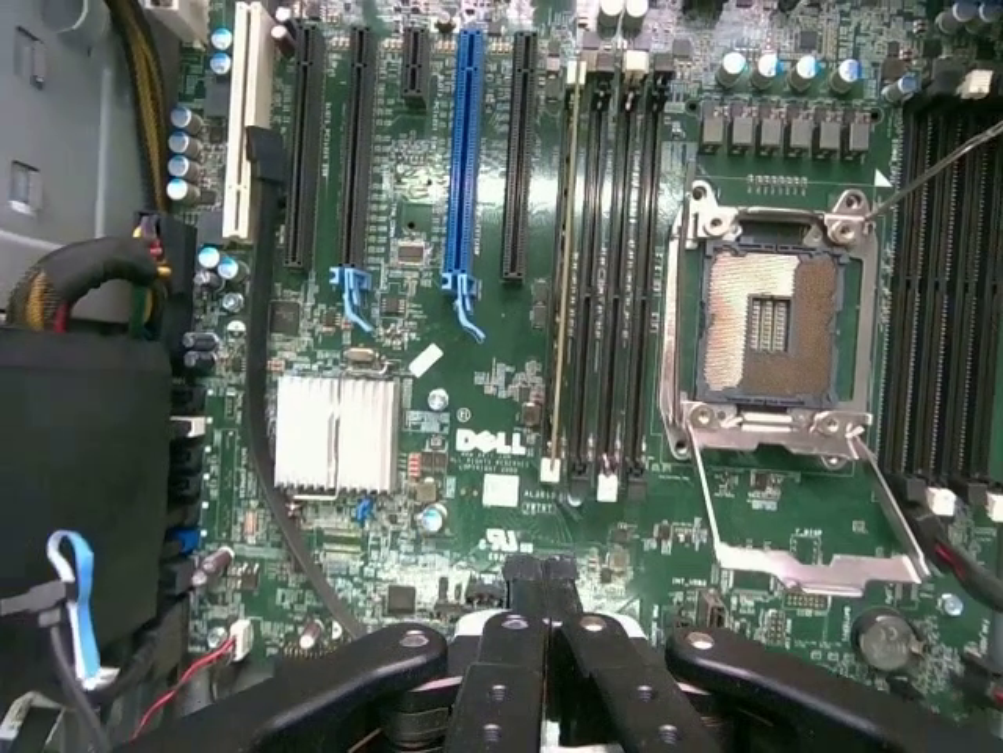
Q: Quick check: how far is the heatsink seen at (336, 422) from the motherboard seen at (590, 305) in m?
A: 0.104 m
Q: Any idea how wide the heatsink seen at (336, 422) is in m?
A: 0.045 m
